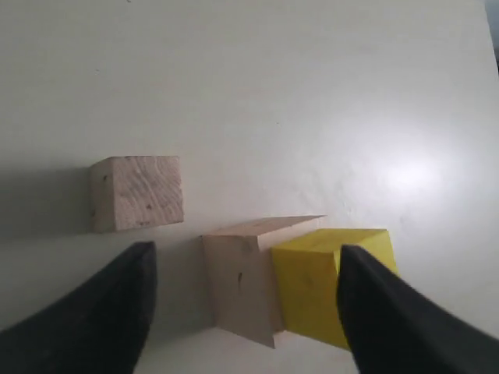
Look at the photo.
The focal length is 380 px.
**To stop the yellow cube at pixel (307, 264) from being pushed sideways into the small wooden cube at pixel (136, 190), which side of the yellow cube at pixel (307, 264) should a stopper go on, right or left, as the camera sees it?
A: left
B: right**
A

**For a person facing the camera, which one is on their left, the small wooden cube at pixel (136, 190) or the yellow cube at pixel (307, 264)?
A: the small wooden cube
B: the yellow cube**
B

